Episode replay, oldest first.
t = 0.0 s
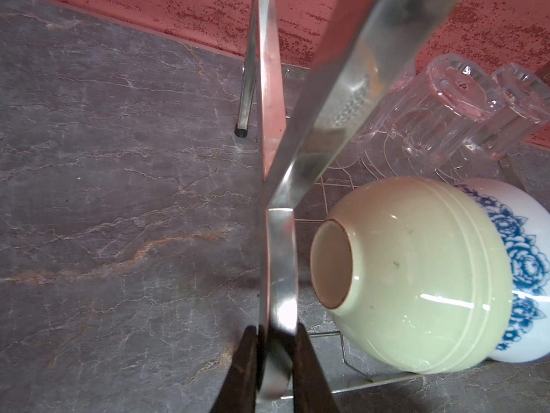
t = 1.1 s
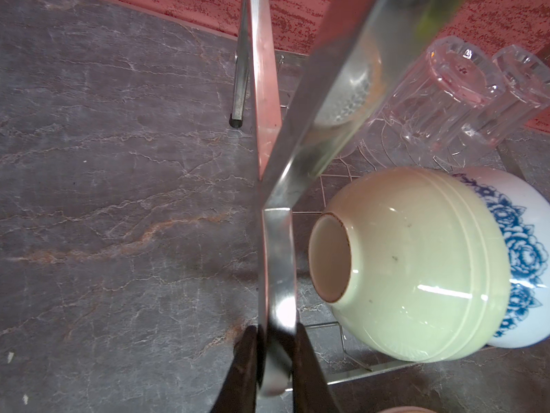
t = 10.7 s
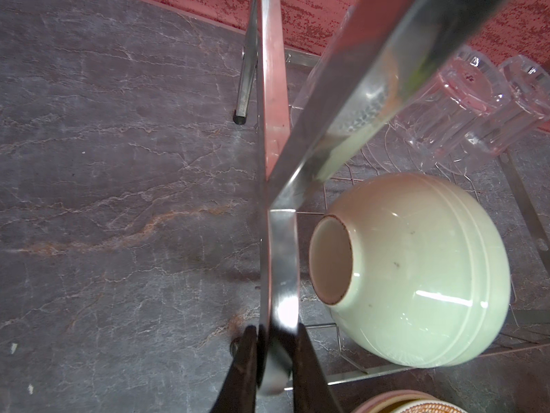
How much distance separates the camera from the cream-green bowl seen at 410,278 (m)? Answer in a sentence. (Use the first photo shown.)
The image puts the cream-green bowl seen at 410,278 at a depth of 0.109 m.

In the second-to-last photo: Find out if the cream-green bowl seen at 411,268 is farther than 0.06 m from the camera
yes

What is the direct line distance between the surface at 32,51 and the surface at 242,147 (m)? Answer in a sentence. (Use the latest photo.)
The surface at 32,51 and the surface at 242,147 are 0.230 m apart.

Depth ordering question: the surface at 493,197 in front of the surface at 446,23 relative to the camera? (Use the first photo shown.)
yes

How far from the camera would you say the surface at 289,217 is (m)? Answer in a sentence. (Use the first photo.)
Measured from the camera, the surface at 289,217 is 0.088 m away.

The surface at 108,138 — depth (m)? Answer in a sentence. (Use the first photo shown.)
From where the picture was taken, the surface at 108,138 is about 0.243 m away.

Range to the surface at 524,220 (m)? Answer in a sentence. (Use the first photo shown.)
Measured from the camera, the surface at 524,220 is 0.126 m away.

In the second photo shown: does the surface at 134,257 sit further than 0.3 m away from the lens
no

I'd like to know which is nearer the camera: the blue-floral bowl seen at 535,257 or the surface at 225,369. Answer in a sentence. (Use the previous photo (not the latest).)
In the depth comparison of the blue-floral bowl seen at 535,257 and the surface at 225,369, the closer one is the blue-floral bowl seen at 535,257.

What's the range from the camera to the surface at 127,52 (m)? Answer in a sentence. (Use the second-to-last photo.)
From the look of it, the surface at 127,52 is 0.277 m from the camera.

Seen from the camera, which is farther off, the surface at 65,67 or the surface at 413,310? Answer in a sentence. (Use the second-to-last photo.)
Of the surface at 65,67 and the surface at 413,310, the camera is farther from the surface at 65,67.

